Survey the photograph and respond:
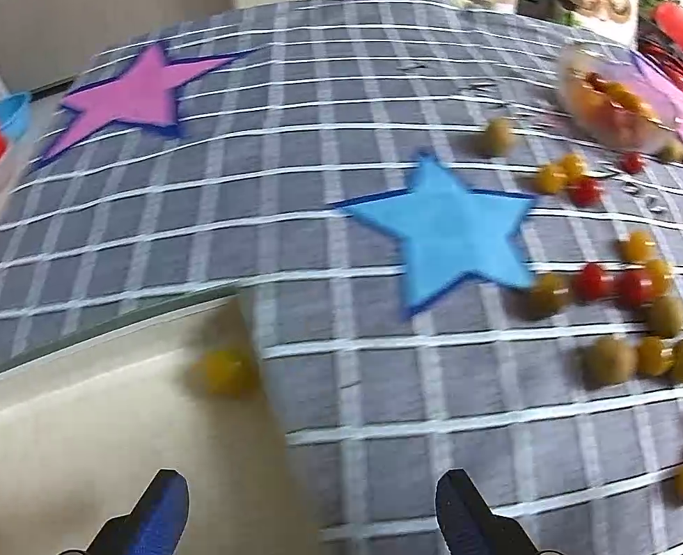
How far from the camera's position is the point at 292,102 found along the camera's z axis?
329mm

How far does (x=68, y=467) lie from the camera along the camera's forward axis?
162mm

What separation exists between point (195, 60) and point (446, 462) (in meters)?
0.43

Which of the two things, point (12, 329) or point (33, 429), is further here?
point (12, 329)

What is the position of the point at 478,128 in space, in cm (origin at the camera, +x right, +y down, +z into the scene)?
(10.5, -11.8, 30.8)

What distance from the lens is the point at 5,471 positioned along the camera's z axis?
0.16 metres

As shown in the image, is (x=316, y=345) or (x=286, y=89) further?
(x=286, y=89)

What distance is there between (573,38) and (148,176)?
541mm

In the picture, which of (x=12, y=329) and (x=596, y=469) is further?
(x=12, y=329)

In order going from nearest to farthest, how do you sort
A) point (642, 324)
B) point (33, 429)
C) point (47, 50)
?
1. point (33, 429)
2. point (642, 324)
3. point (47, 50)

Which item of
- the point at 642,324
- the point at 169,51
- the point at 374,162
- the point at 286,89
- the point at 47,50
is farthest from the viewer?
the point at 47,50

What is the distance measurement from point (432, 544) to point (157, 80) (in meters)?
0.44

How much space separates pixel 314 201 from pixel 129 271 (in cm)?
11.8

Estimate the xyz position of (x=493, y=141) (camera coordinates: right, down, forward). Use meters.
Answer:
(0.106, -0.099, 0.278)

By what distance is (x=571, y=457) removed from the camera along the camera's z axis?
17.1 cm

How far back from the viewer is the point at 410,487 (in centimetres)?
16.5

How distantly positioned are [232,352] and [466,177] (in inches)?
7.43

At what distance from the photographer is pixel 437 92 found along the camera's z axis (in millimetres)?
337

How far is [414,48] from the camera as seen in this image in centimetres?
39.5

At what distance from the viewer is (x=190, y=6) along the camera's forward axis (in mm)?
1321

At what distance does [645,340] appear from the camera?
0.19 m

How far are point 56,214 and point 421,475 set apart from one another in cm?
29.9

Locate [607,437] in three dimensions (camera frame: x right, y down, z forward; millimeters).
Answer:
(136, 72, 175)
